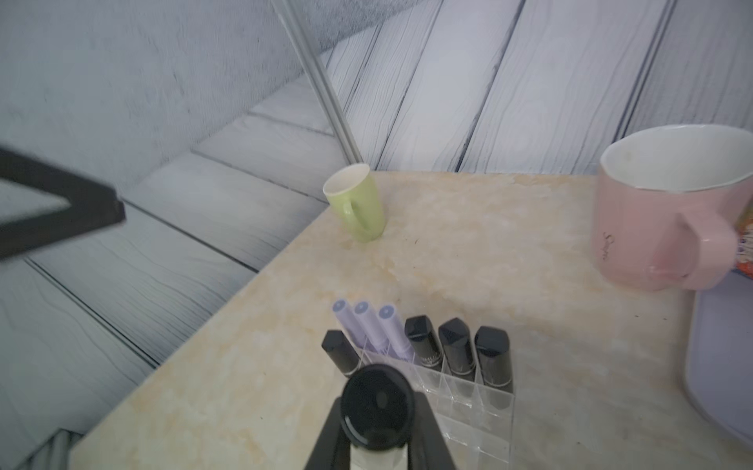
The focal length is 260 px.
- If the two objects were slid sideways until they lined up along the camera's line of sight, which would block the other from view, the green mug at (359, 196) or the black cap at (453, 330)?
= the black cap
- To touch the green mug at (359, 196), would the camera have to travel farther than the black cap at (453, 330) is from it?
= yes
